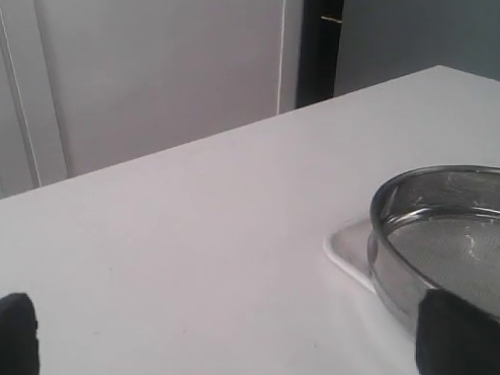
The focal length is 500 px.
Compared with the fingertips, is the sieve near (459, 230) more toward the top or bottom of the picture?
Top.
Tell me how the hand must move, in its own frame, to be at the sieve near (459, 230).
19.6 centimeters to the right; 10.2 centimeters down; 27.7 centimeters forward.
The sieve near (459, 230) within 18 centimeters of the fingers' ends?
No.
